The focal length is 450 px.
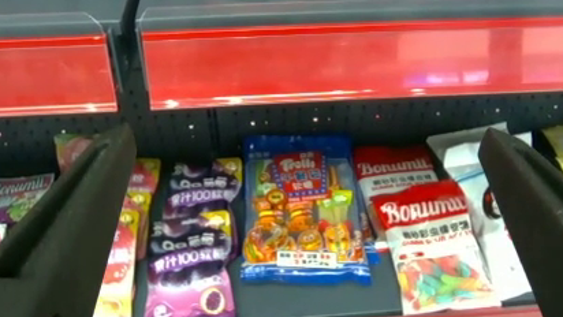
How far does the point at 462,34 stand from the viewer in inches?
10.67

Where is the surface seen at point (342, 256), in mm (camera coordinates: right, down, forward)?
(77, 123, 560)

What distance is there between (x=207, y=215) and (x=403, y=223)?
265 mm

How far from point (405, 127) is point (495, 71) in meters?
0.433

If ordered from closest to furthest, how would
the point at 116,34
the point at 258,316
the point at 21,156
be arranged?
1. the point at 116,34
2. the point at 258,316
3. the point at 21,156

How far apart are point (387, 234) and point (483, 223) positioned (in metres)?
0.131

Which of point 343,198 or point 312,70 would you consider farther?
point 343,198

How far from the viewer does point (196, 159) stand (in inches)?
27.56

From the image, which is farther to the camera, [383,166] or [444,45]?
[383,166]

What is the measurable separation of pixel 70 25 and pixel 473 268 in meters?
0.529

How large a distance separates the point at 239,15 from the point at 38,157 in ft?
1.934

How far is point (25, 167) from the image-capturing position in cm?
71.3

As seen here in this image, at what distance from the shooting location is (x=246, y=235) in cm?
57.6

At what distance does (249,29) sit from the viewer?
25.7 centimetres

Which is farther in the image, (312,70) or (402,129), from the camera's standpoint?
(402,129)

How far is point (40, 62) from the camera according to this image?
266 mm

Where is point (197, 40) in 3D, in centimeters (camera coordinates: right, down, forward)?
(-4.8, -6.8, 25.6)

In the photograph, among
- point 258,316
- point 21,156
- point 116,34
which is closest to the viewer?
point 116,34

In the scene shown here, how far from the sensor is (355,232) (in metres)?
0.584

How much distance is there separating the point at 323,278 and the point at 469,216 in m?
0.214

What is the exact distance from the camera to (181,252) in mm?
574

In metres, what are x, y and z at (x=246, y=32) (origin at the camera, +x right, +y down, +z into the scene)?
(-0.020, -0.073, 0.257)

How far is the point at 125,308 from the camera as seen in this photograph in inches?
20.68
